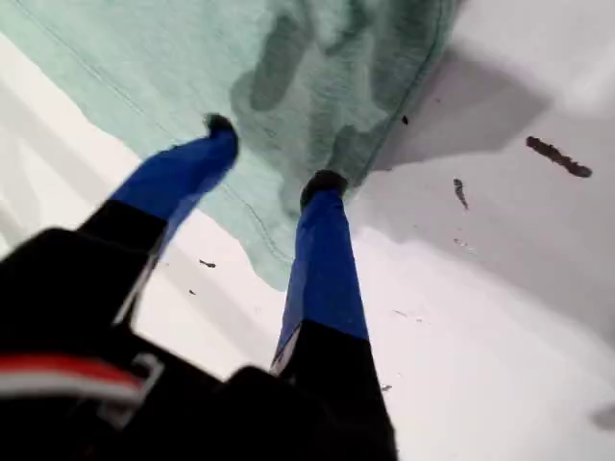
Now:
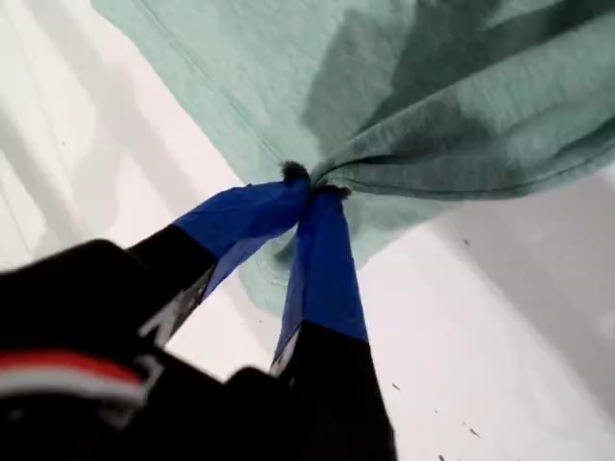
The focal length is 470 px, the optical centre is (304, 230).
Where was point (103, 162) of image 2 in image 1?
[29, 168]
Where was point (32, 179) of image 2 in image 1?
out of view
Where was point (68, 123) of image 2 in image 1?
out of view
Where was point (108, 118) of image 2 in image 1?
[14, 120]
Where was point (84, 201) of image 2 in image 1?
[35, 216]
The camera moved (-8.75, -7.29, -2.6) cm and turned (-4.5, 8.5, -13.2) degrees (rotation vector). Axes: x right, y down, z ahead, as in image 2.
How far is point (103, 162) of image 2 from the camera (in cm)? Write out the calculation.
Same point in image 1: (29, 168)
Lens distortion: small
With the camera's turn undone = (29, 168) rotated by (4.5, -8.5, 13.2) degrees = (-51, 43)
Shift in x = -51 - 103 = -154 px
Pixels from centre = -51 - 304 = -355 px
Depth = (focal length * move right - pixels from centre * move ahead) / shift = (470 * (-8.75) - (-355) * (-2.6)) / (-154) = (-4112.5 - 923) / (-154) = -5035.5 / (-154) = 32.7 cm
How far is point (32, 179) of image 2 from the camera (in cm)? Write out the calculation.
Same point in image 1: out of view, so can't triangulate
Depth ~ 40.7 cm
